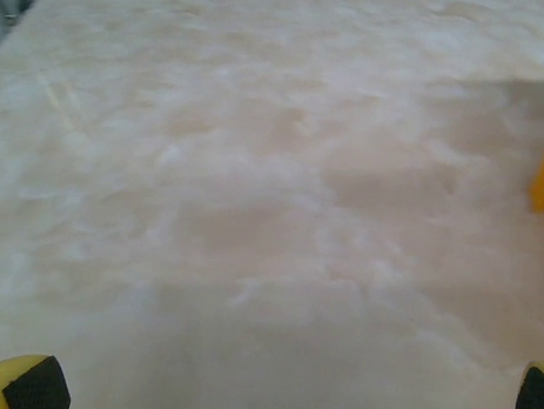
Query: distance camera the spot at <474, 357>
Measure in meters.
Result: 0.179
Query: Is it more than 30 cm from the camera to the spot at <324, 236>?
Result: no
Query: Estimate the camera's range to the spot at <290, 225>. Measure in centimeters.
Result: 23.1
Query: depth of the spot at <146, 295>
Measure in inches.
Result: 8.4
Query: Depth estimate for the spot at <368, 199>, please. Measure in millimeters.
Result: 238
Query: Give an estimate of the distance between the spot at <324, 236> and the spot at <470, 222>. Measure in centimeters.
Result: 7.1
